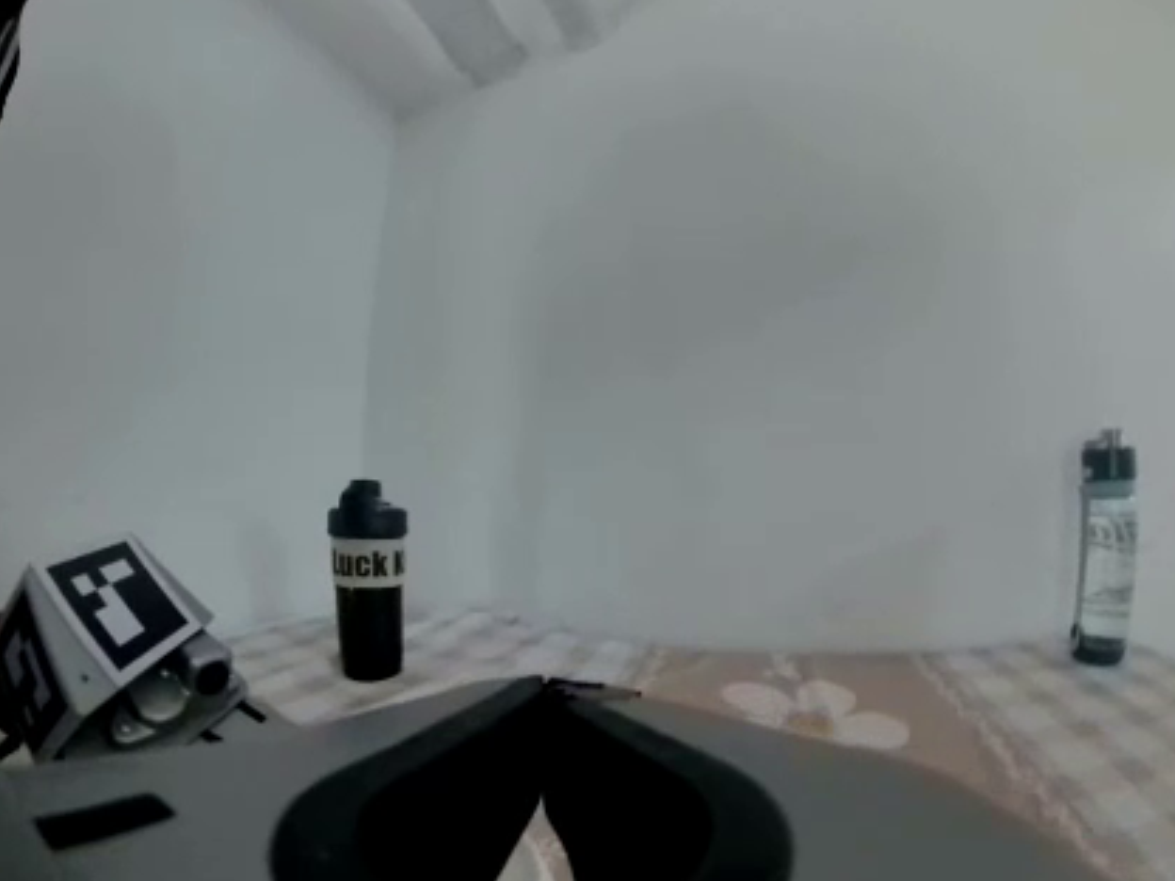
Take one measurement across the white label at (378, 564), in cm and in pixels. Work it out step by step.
True size: about 7.4 cm
Opposite edges: (334, 564), (405, 564)
Size in the image = 405 - 334 = 71 px
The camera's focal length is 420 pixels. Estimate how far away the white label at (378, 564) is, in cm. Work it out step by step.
Distance from the camera = focal length * true size / size in the image = 420 * 7.4 / 71 = 43.8 cm
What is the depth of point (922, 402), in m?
0.428
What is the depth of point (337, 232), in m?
0.731
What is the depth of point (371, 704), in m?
0.361
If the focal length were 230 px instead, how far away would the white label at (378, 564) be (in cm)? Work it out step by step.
Distance from the camera = focal length * true size / size in the image = 230 * 7.4 / 71 = 24.0 cm
